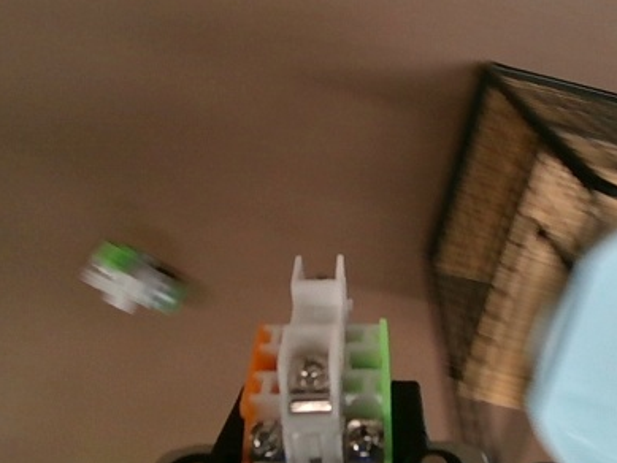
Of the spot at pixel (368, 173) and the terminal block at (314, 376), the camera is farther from the spot at pixel (368, 173).
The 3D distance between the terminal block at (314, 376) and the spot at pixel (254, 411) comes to 2.1cm.
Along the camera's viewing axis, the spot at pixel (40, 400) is 58.2cm out.
